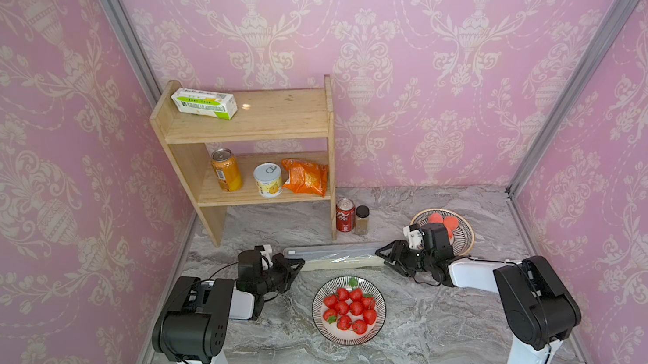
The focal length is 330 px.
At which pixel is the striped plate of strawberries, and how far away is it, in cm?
(332, 332), 87.2 cm
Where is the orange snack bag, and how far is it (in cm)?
(304, 178), 90.0 cm
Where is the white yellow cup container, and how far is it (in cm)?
(269, 178), 88.0 cm
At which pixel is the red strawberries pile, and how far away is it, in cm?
(355, 309), 89.3 cm
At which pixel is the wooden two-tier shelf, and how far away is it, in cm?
(185, 141), 74.2 cm
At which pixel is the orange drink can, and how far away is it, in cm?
(227, 167), 85.2 cm
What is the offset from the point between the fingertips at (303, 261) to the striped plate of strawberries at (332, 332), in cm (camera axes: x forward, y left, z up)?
-8.9, -8.6, -18.0
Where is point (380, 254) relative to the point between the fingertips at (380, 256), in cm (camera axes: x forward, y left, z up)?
-3.8, 0.5, 1.2
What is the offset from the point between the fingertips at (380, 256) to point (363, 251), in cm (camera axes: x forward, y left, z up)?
2.4, 4.8, 1.3
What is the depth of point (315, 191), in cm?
89.4
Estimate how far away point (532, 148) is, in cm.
110.4
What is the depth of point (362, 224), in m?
1.056
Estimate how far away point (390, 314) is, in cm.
92.2
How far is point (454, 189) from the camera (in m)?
1.236
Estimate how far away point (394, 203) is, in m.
1.195
